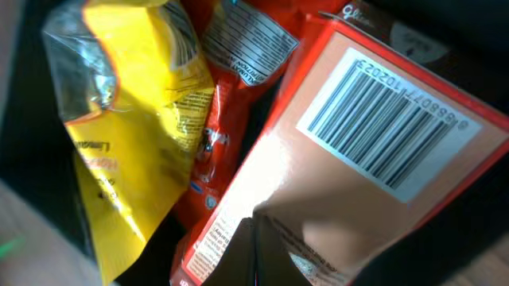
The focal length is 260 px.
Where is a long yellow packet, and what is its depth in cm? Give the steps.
Location: (133, 83)
Edge pixels: (75, 145), (207, 112)
Size in the image = √((207 - 75)² + (145 - 112)²) = 136 px
Physical size ≈ 6.1 cm
Depth = focal length · physical size / size in the image = 260 · 6.1 / 136 = 11.7 cm
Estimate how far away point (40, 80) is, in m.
0.136
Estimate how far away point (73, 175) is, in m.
0.169
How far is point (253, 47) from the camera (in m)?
0.120
